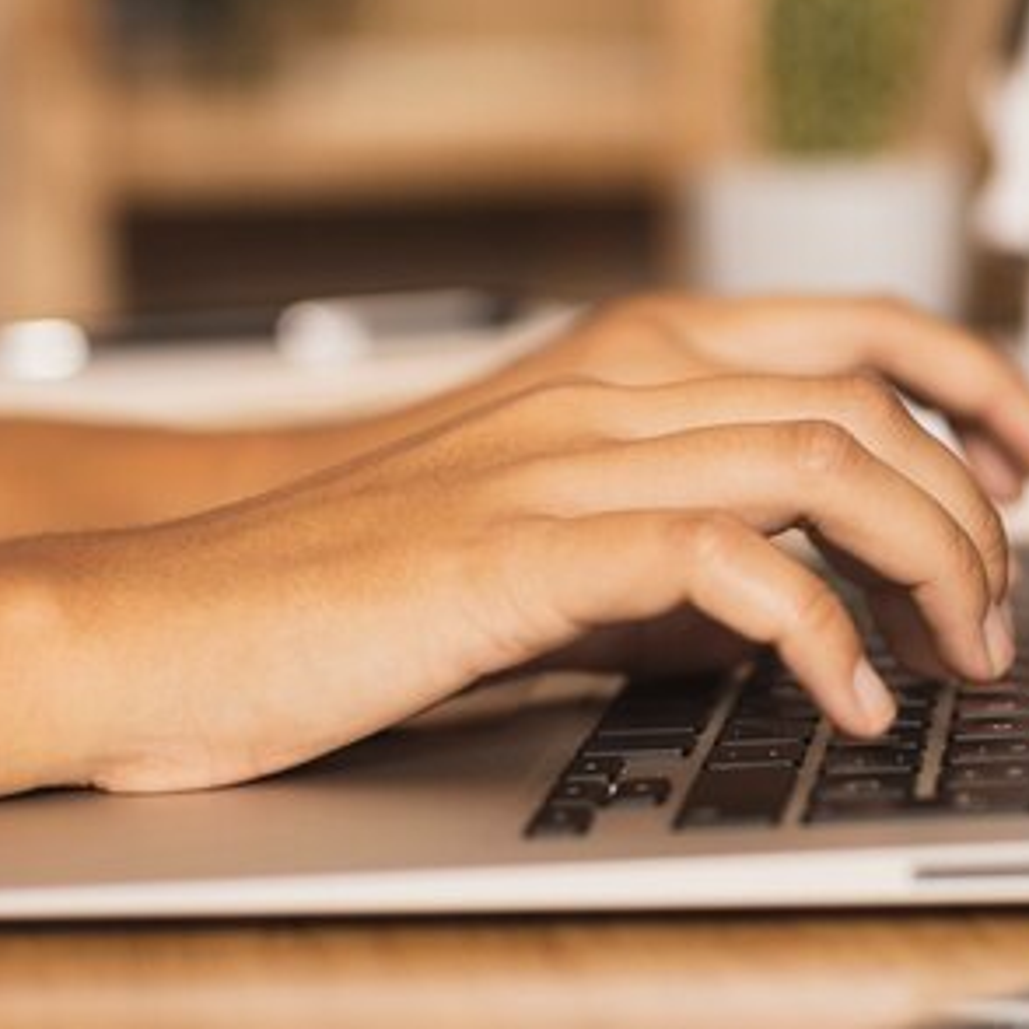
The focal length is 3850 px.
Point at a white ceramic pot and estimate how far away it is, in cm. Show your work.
Pixel: (831, 229)
Edge pixels: (687, 225), (964, 232)
Size in the image = sqrt((964 - 687)^2 + (232 - 225)^2) = 277 px
True size ≈ 8.8 cm
Depth = focal length * true size / size in the image = 3850 * 8.8 / 277 = 122.3 cm
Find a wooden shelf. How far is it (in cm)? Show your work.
Pixel: (393, 134)
Edge pixels: (106, 148), (659, 113)
Size in the image = sqrt((659 - 106)^2 + (148 - 113)^2) = 554 px
True size ≈ 33.0 cm
Depth = focal length * true size / size in the image = 3850 * 33.0 / 554 = 229.3 cm
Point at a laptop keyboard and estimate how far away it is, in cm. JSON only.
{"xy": [950, 743], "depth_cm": 73.5}
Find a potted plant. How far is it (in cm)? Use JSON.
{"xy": [841, 75], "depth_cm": 129.8}
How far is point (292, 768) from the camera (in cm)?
74.0
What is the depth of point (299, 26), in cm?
231.2
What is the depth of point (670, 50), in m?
2.345
